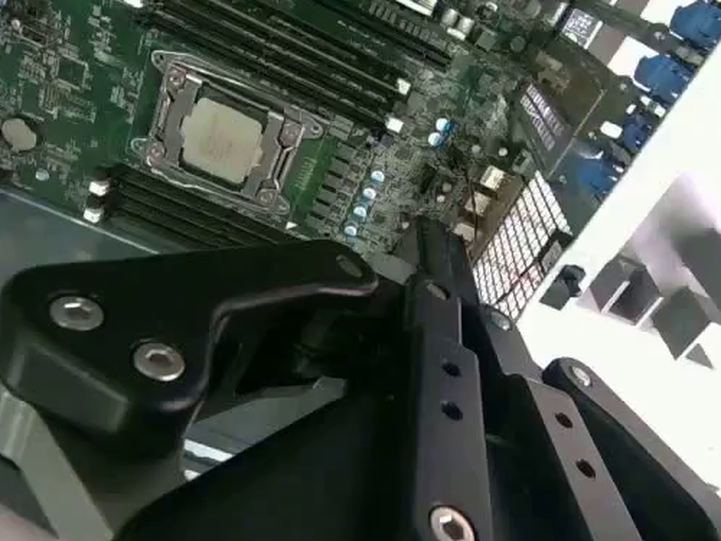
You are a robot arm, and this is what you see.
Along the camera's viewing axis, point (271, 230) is 378 mm out.
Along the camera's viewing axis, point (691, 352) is 411 mm out.
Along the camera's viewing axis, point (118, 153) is 360 mm out.
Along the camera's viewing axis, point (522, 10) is 299 mm out.
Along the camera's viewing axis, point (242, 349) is 97 mm out.
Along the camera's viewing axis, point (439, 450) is 73 mm out.
